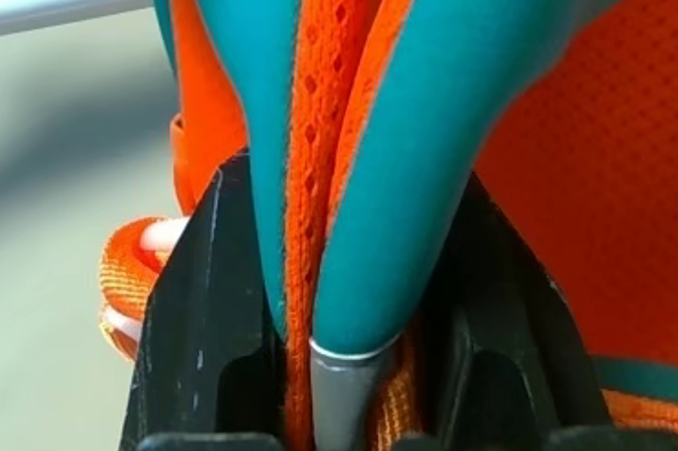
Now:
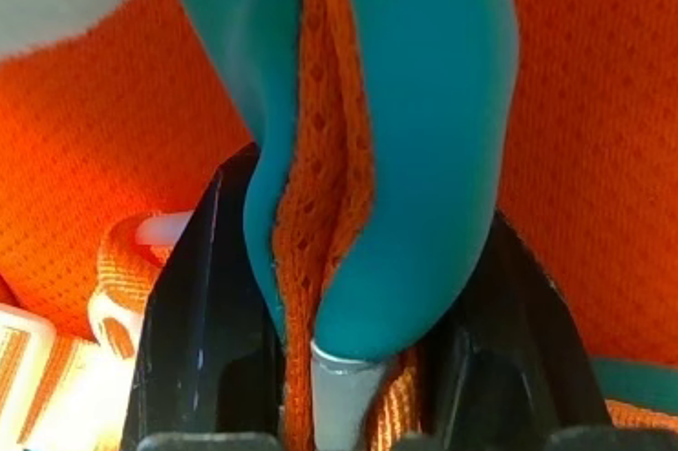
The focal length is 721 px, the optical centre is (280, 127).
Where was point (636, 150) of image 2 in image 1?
hidden
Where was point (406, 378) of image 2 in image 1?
moved
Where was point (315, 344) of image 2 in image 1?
moved
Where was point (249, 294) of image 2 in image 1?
on the gripper
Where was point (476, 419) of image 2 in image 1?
on the gripper
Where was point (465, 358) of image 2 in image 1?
on the gripper
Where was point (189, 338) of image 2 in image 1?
on the gripper
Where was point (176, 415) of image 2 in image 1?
on the gripper
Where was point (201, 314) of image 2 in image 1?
on the gripper
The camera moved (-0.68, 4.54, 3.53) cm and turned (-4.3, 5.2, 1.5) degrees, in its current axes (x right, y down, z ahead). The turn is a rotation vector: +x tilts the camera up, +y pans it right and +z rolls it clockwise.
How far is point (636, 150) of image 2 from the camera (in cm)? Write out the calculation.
Same point in image 1: hidden, so can't triangulate
Depth by eye ≈ 10.9 cm
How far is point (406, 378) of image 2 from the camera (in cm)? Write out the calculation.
Same point in image 1: it moved, so can't triangulate
Depth by eye ≈ 8.8 cm
